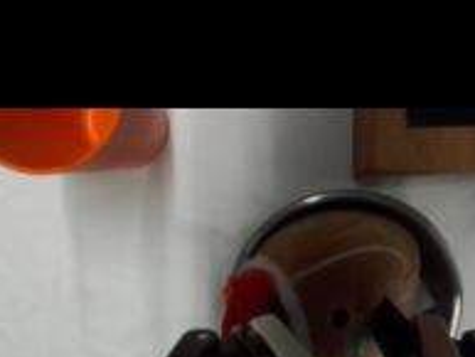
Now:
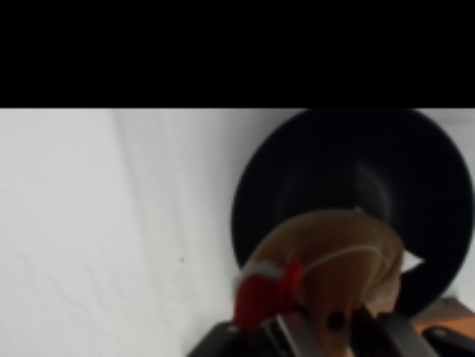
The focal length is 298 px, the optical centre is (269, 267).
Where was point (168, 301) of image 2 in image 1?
out of view
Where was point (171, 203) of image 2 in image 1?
out of view
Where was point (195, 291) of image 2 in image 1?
out of view
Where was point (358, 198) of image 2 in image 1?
out of view
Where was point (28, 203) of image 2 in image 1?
out of view
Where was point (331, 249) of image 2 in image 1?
moved
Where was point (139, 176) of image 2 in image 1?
out of view
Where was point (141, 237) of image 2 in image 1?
out of view
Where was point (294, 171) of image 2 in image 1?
out of view
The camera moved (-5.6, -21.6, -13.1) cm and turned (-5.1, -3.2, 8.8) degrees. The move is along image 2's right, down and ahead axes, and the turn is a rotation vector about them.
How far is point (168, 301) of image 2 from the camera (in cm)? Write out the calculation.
Match in image 1: out of view, so can't triangulate
Estimated depth ≈ 30.7 cm
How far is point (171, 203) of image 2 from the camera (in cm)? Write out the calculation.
Match in image 1: out of view, so can't triangulate
Estimated depth ≈ 27.8 cm
